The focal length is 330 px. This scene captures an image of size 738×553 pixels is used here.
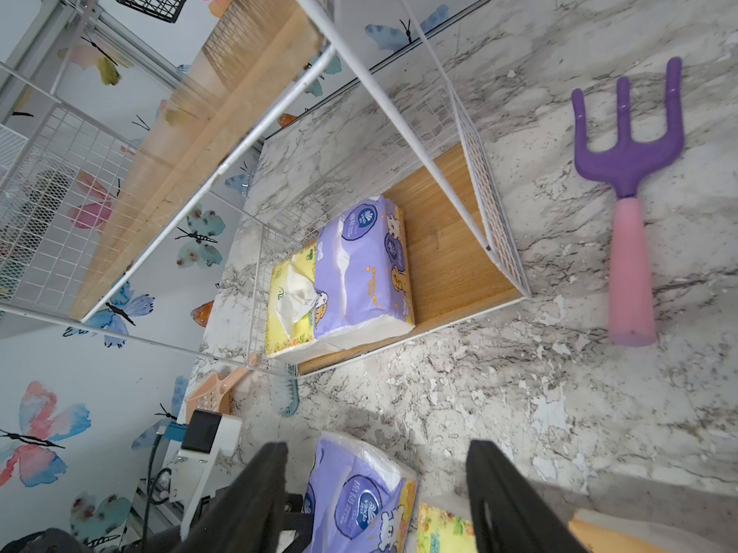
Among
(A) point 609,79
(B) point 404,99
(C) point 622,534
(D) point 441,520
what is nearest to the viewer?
(C) point 622,534

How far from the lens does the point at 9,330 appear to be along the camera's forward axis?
510 millimetres

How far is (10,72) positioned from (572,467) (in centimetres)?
82.1

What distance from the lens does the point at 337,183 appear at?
534 millimetres

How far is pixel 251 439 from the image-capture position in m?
0.46

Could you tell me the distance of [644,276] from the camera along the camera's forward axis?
22.4 centimetres

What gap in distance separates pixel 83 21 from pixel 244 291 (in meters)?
0.51

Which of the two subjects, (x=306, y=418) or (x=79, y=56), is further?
(x=79, y=56)

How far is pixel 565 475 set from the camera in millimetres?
230

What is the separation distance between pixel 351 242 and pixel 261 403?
276 mm

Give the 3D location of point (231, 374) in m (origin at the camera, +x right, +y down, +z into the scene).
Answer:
(-0.212, 0.141, 0.500)

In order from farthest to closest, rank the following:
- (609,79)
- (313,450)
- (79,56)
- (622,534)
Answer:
(79,56)
(313,450)
(609,79)
(622,534)

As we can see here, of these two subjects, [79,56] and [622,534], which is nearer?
[622,534]

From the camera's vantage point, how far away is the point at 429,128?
439mm

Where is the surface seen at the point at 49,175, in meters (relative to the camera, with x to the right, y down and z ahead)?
(-0.427, -0.126, 0.432)

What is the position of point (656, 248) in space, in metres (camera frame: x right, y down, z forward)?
(0.212, -0.019, 0.240)

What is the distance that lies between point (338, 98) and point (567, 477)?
643mm

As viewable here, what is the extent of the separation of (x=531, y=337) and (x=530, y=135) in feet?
0.65

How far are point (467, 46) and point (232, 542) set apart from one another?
544 millimetres

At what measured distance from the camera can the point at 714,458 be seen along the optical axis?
190 millimetres

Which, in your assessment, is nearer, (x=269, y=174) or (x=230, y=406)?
(x=230, y=406)

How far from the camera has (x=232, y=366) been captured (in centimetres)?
55.0

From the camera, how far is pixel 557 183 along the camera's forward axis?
0.994 ft
